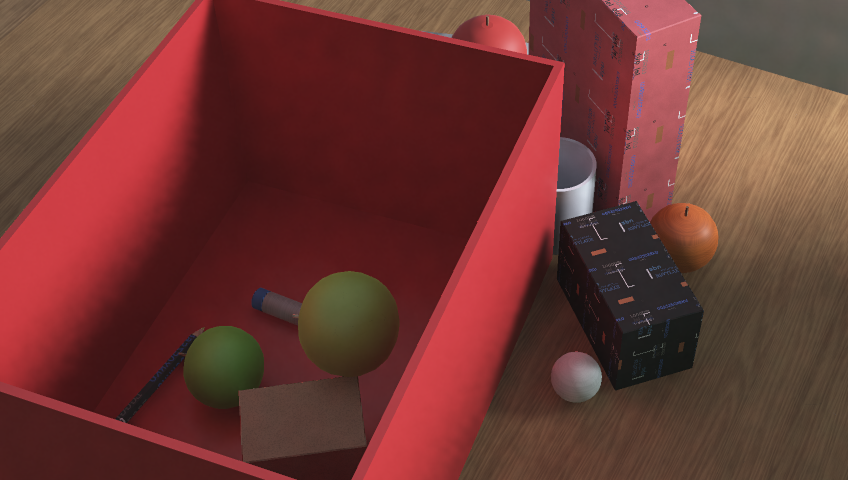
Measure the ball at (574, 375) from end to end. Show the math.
Physical size ≈ 3.8 cm
Edge pixels: (558, 359), (593, 394)
Size in the image = √((593 − 558)² + (394 − 359)²) = 49 px
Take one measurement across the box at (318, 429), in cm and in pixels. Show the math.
Physical size ≈ 8.7 cm
Edge pixels: (241, 434), (364, 427)
Size in the image = √((364 − 241)² + (434 − 427)²) = 123 px
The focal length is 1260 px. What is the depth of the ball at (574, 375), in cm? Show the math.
Depth = focal length × physical size ÷ size in the image = 1260 × 3.8 ÷ 49 = 97.7 cm
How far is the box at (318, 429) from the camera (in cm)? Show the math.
Depth = focal length × physical size ÷ size in the image = 1260 × 8.7 ÷ 123 = 89.1 cm
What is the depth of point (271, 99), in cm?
108.3
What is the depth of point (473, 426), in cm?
96.2
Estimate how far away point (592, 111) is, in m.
1.063
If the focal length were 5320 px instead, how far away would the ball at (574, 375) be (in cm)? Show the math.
Depth = focal length × physical size ÷ size in the image = 5320 × 3.8 ÷ 49 = 412.6 cm
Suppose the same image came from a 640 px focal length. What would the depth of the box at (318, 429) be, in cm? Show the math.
Depth = focal length × physical size ÷ size in the image = 640 × 8.7 ÷ 123 = 45.3 cm
